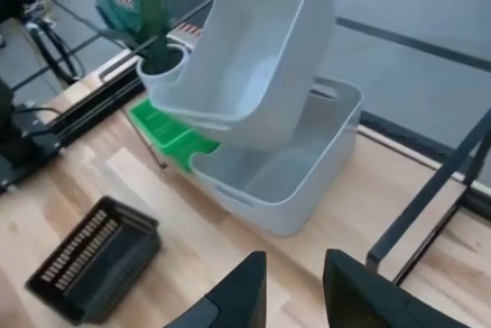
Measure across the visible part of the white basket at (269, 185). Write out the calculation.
Real span ≈ 19.3 cm
Opposite edges: (223, 206), (357, 123)
Span in pixels = √((357 - 223)² + (206 - 123)²) = 158 px
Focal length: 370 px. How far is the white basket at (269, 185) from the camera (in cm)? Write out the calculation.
Depth = focal length · real span / span in pixels = 370 · 19.3 / 158 = 45.2 cm
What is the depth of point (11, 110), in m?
0.598
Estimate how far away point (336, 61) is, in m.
2.039
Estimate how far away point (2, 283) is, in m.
0.542
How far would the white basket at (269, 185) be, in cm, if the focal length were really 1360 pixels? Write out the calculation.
Depth = focal length · real span / span in pixels = 1360 · 19.3 / 158 = 166.1 cm
